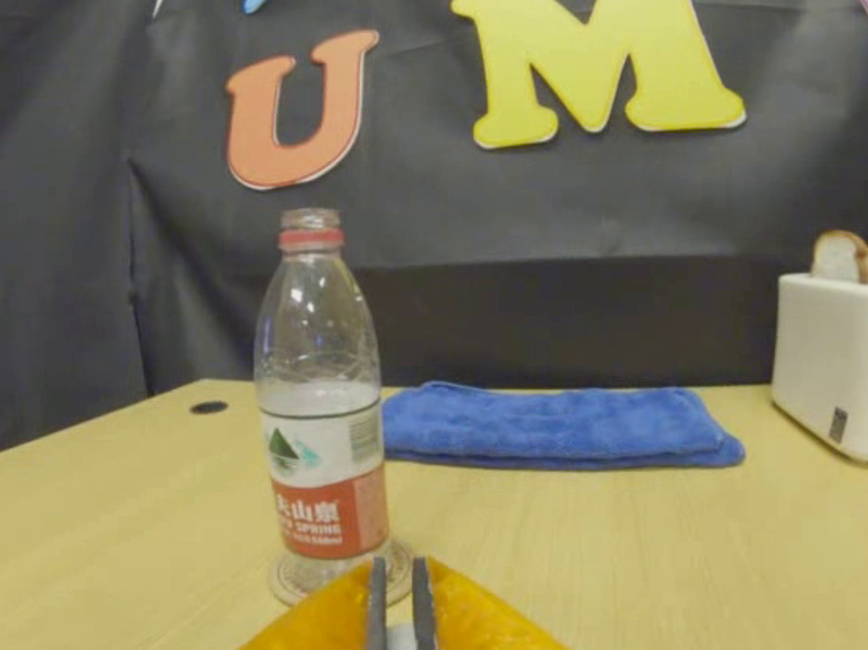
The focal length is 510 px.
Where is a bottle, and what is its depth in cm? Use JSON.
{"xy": [316, 369], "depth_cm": 22.1}
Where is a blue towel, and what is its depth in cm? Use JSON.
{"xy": [456, 425], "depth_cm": 48.0}
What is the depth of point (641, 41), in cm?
48.4
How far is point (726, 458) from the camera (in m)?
0.35
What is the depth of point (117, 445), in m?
0.53
